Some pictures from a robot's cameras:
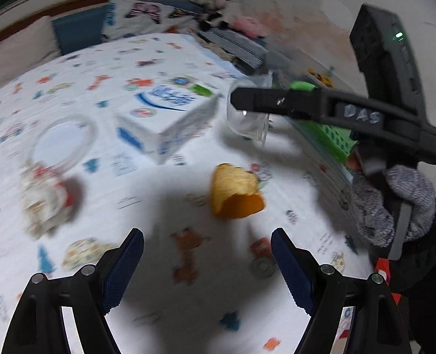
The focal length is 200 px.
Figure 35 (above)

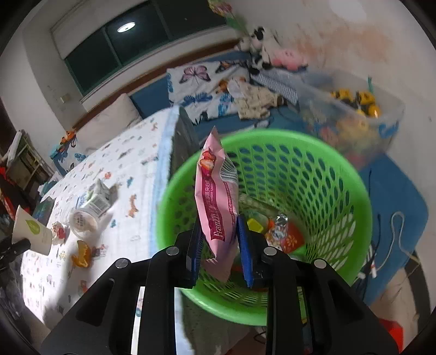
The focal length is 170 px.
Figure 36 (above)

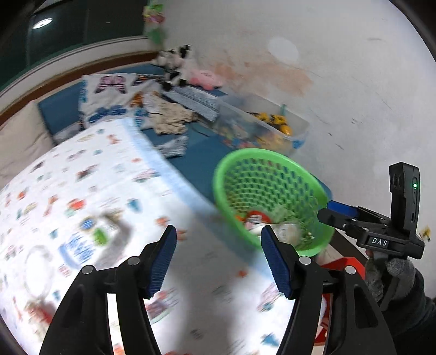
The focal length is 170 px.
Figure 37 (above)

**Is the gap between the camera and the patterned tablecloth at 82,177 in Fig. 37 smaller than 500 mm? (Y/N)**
Y

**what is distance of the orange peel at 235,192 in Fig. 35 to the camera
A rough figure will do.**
The range from the camera to the orange peel at 235,192 in Fig. 35 is 160 mm.

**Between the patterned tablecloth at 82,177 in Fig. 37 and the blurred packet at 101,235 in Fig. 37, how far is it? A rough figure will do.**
The actual distance between the blurred packet at 101,235 in Fig. 37 and the patterned tablecloth at 82,177 in Fig. 37 is close to 180 mm.

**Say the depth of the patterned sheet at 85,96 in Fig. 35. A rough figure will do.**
The range from the camera to the patterned sheet at 85,96 in Fig. 35 is 219 mm.

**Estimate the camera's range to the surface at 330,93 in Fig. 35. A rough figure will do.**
The camera sees the surface at 330,93 in Fig. 35 at a depth of 82 mm.

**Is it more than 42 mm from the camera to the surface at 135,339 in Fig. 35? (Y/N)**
Y

